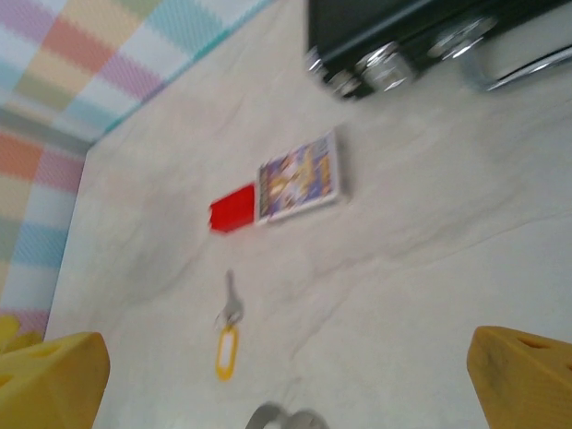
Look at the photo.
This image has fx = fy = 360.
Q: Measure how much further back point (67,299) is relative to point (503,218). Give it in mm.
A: Looks like 431 mm.
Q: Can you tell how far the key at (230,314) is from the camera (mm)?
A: About 345 mm from the camera.
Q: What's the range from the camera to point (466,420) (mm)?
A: Roughly 197 mm.
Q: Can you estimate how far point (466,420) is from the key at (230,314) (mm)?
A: Close to 212 mm.
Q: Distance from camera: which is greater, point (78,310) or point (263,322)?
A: The farther one is point (78,310).
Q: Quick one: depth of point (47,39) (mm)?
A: It's roughly 560 mm from the lens.
